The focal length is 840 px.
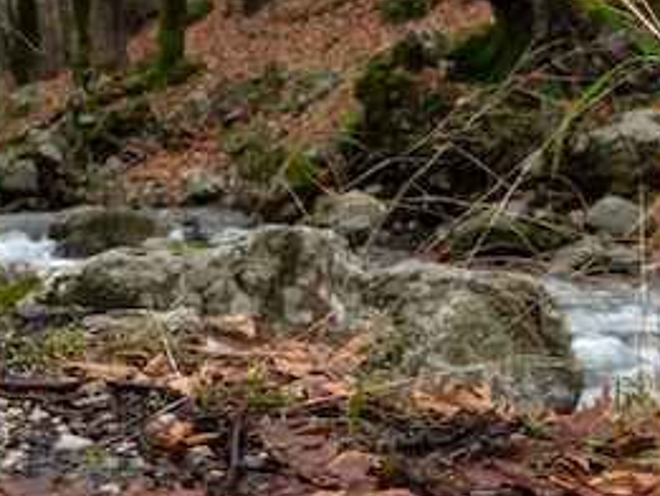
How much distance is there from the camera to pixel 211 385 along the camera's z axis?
212 centimetres

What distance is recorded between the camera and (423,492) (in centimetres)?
154

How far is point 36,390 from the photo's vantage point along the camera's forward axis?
209 cm

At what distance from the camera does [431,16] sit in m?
15.4

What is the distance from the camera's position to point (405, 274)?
142 inches

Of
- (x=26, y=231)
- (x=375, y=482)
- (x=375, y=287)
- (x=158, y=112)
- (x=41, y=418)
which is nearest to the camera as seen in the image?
(x=375, y=482)

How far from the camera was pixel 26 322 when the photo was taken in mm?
2988

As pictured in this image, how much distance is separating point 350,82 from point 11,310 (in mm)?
9354

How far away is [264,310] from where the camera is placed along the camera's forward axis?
340cm

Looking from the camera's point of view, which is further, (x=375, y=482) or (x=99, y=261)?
(x=99, y=261)

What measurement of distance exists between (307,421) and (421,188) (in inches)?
234

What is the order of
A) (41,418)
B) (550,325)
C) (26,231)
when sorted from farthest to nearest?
1. (26,231)
2. (550,325)
3. (41,418)

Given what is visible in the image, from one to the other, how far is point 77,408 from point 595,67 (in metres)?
7.27

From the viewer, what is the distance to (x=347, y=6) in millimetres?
18053

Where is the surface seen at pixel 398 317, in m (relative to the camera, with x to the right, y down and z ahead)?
(0.26, 0.27, 3.28)

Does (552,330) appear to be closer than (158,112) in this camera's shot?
Yes

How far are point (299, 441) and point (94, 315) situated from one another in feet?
5.17

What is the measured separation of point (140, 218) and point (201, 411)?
6.12 m

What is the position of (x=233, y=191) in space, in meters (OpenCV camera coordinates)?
(-1.14, -0.65, 9.87)

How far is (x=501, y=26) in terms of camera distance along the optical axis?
9.23 metres

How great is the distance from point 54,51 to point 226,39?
1063cm

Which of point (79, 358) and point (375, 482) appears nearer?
point (375, 482)

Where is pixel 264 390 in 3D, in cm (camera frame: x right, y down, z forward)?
(-17, 37, 215)
